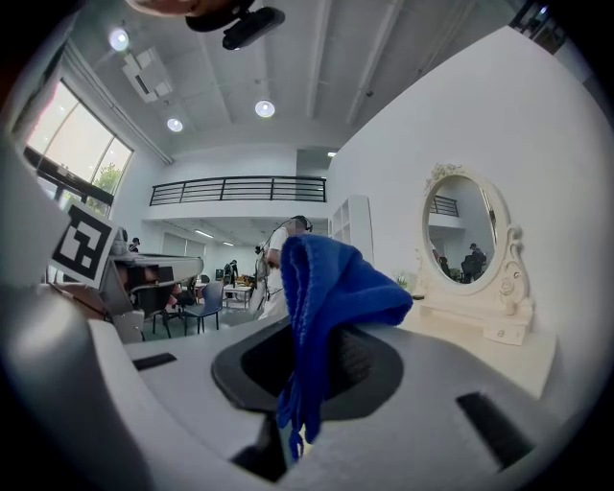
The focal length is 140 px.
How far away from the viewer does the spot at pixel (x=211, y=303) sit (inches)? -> 69.7 inches
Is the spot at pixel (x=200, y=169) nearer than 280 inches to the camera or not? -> Yes
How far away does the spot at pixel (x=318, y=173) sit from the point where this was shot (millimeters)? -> 4496 millimeters
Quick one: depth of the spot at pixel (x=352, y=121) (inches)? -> 156.4 inches
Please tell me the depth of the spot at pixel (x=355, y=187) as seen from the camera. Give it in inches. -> 79.6 inches
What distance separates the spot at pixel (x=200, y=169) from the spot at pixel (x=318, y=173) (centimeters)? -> 406.7 centimeters
